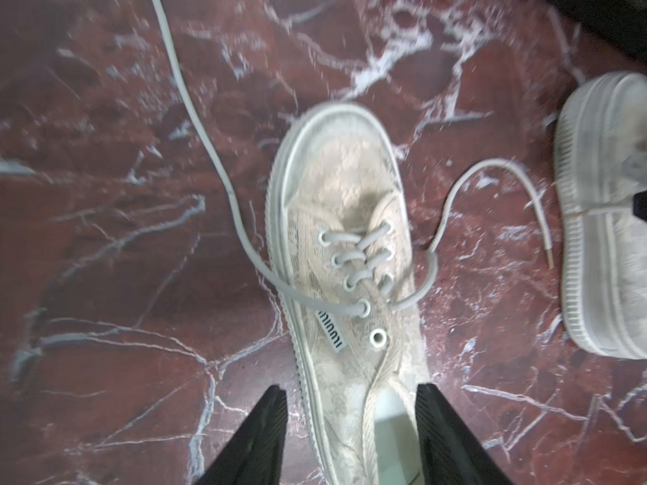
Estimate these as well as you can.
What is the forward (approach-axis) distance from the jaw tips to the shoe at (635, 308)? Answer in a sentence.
In the gripper's forward direction, the gap from the tips to the shoe at (635, 308) measures 112mm.

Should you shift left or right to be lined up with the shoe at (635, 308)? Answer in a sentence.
The lateral correction needed for the shoe at (635, 308) is to the right.

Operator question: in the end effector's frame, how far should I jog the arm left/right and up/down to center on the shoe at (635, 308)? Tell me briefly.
The gripper should go 234mm right and 58mm down.

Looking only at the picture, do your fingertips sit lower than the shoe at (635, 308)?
Yes.

